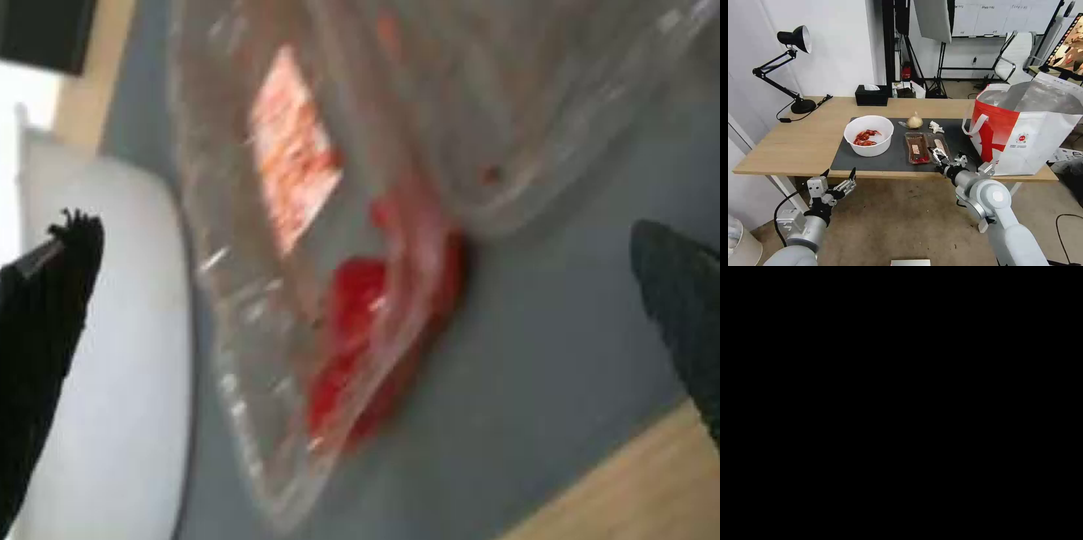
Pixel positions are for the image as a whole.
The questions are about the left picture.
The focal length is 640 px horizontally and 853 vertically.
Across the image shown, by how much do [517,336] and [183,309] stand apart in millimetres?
220

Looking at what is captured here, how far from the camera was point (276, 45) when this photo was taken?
262mm

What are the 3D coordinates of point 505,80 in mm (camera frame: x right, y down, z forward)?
(37, -37, 164)

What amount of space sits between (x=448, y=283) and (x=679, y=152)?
0.06 metres

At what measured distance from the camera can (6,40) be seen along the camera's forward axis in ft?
2.04

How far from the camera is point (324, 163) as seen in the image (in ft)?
0.75

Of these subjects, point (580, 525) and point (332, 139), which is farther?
point (332, 139)

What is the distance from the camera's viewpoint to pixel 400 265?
174 mm

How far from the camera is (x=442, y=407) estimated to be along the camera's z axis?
7.23 inches

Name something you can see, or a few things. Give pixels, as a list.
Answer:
- clear tray (420,94)

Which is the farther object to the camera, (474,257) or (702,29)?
(474,257)

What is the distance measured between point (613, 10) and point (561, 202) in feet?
0.11

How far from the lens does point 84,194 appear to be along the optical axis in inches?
12.77

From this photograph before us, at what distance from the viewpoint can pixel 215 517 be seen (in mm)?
317

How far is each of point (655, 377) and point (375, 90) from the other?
10.0cm

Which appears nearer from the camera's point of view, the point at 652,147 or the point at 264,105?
the point at 652,147

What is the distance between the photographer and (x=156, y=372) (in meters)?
0.32

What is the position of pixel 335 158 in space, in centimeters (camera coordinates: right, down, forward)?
(-0.9, -2.9, 22.2)
